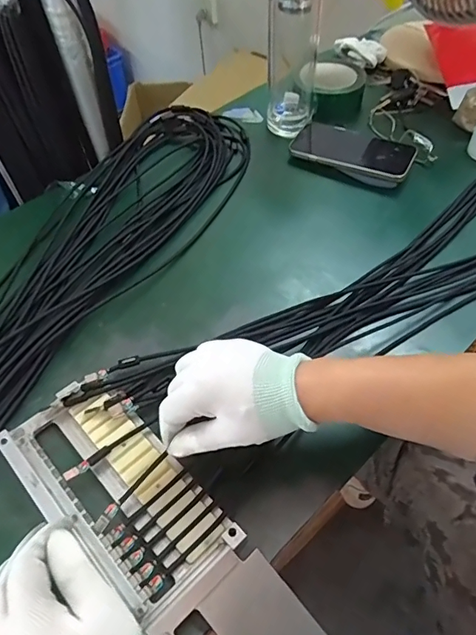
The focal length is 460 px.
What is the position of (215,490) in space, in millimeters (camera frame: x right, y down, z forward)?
(-17, 137, 359)

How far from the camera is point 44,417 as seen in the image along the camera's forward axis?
408mm

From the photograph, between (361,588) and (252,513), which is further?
(361,588)

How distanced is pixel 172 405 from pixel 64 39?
44.1 centimetres

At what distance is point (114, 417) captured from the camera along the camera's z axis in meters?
0.399

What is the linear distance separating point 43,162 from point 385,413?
555 millimetres

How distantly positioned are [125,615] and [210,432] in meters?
0.122

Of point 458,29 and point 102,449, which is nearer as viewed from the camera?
point 102,449

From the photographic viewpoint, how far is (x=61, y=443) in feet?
1.307

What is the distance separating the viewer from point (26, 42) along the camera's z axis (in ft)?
1.757

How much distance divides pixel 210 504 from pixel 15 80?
0.521 metres

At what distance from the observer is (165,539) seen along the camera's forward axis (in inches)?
13.43

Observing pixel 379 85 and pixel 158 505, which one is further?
pixel 379 85

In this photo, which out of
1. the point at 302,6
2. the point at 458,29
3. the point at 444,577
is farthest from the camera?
the point at 458,29

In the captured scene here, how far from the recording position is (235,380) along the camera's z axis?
324mm

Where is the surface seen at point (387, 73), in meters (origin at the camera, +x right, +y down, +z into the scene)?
(0.238, -0.385, 0.720)

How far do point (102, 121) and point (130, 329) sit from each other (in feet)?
0.987

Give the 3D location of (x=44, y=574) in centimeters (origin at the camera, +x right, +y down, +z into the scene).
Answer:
(-12.1, 16.2, 29.1)

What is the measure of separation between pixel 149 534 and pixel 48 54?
1.827 ft

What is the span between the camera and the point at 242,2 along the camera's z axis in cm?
142.5

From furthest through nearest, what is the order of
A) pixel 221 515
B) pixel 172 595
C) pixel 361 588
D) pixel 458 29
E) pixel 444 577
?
pixel 361 588 → pixel 458 29 → pixel 444 577 → pixel 221 515 → pixel 172 595

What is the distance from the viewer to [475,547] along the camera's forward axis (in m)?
0.372

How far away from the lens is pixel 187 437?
1.125ft
